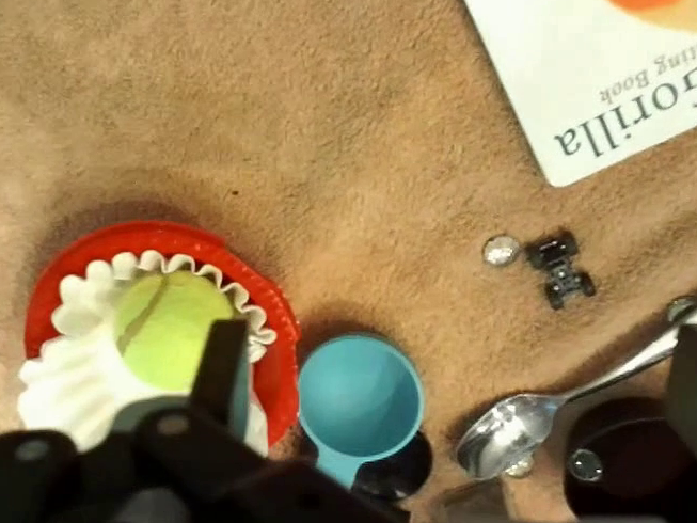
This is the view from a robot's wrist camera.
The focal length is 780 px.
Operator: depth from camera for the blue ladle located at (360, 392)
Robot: 440mm
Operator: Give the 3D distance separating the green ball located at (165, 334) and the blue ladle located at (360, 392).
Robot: 121mm
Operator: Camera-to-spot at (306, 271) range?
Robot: 420mm
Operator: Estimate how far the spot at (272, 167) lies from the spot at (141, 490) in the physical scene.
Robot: 308mm
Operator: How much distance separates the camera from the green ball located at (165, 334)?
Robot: 377mm
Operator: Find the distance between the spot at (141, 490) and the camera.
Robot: 110mm
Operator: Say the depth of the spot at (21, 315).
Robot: 453mm
